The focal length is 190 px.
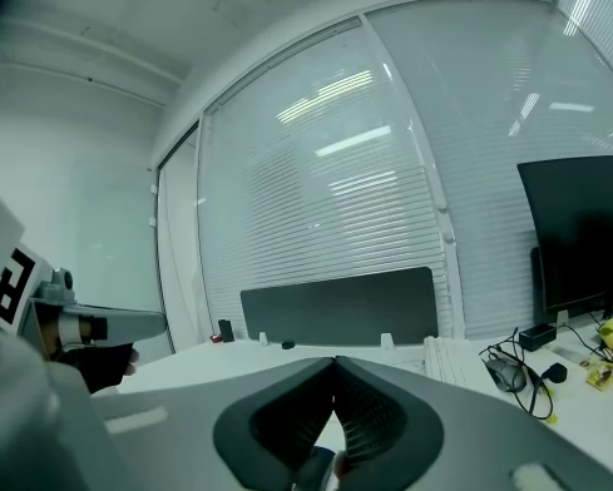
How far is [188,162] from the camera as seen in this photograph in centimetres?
146.9

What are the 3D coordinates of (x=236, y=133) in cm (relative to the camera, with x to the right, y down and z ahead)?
(-41.2, -63.9, 100.4)

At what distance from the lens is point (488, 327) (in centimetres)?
36.5

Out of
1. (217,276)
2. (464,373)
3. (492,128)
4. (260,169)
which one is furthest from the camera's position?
(217,276)

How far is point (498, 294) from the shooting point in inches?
14.24

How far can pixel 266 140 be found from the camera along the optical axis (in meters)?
0.864

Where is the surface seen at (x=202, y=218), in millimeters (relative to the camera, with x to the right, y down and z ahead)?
(-635, -170, 1113)

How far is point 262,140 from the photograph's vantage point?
0.878 metres

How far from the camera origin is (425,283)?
451 millimetres

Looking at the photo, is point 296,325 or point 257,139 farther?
point 257,139

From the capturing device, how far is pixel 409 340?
0.463 metres

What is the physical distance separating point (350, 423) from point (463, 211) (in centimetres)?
59.9

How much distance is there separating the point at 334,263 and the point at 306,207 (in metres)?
0.240

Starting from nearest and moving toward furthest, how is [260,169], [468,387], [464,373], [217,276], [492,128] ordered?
1. [468,387]
2. [464,373]
3. [492,128]
4. [260,169]
5. [217,276]

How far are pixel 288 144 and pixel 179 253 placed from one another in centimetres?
135.1

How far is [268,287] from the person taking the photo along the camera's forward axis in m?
0.754

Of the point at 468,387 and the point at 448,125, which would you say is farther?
the point at 448,125

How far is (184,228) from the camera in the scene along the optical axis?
1.458 m

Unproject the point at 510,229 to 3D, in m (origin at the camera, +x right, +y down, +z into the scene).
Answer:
(0.576, -0.063, 0.355)

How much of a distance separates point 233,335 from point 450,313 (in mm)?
991

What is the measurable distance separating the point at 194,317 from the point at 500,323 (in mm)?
2035

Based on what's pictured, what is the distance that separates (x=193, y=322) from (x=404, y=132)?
6.730 ft

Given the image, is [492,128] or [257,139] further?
[257,139]
